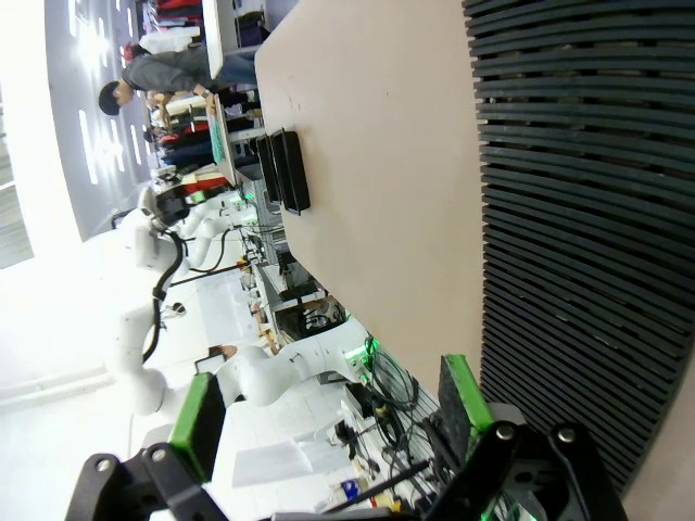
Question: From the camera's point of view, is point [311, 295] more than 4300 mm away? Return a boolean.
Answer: false

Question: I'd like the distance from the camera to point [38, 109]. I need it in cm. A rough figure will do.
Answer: Looking through the camera, point [38, 109] is about 277 cm away.

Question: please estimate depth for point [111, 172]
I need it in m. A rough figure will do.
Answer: Looking through the camera, point [111, 172] is about 4.88 m away.

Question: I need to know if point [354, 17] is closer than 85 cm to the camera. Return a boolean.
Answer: true

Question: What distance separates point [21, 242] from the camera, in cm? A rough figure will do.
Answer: In this image, the depth of point [21, 242] is roughly 309 cm.

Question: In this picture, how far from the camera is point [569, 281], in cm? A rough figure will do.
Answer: Point [569, 281] appears at a camera distance of 23 cm.

